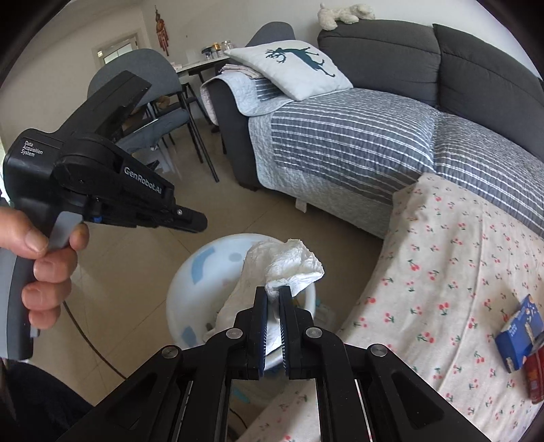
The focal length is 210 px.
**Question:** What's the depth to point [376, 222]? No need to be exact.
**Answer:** From where the picture was taken, point [376, 222] is about 499 millimetres away.

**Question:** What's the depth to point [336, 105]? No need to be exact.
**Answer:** From where the picture was taken, point [336, 105] is about 463 millimetres away.

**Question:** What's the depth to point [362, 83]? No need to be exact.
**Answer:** From where the picture was taken, point [362, 83] is about 632 millimetres away.

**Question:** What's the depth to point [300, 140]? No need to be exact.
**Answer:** From where the picture was taken, point [300, 140] is about 513 millimetres away.

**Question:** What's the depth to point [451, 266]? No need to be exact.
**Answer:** From where the picture was taken, point [451, 266] is about 188 millimetres away.

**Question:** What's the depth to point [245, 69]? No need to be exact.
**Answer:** From where the picture was taken, point [245, 69] is about 539 millimetres away.

